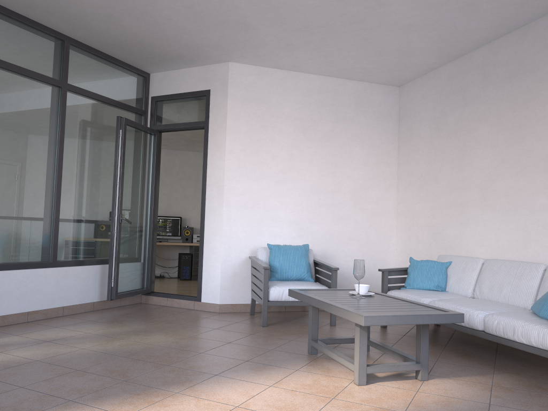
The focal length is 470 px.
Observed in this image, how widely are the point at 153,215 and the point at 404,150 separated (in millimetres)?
3267

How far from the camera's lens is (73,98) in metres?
5.04

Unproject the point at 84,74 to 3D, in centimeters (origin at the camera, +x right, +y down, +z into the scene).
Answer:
(-206, -143, 517)

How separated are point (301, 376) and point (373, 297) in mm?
865

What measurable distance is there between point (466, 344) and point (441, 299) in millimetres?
488

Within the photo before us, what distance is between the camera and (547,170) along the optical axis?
4.03 m

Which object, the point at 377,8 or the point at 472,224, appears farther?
the point at 472,224

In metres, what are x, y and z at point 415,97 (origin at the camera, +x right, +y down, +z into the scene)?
(1.76, -1.35, 5.91)

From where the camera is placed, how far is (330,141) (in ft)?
19.4

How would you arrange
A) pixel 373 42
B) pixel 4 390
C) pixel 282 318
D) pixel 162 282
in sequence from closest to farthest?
pixel 4 390 → pixel 373 42 → pixel 282 318 → pixel 162 282

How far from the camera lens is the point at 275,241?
5625mm

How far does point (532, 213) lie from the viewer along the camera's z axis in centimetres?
415

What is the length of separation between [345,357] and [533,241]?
6.95 feet

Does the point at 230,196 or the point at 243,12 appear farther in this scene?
the point at 230,196

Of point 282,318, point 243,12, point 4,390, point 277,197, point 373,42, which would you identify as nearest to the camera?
point 4,390

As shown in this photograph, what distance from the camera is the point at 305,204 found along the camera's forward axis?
5760 mm

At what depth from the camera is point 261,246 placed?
219 inches

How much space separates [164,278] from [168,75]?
5038 millimetres

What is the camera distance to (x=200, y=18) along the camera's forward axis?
4.43m

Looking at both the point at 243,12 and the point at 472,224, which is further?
the point at 472,224

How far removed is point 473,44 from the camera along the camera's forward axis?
480cm

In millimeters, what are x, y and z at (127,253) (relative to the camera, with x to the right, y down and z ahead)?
(-1673, 547, 5425)

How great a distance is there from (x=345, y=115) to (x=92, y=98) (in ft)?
9.88
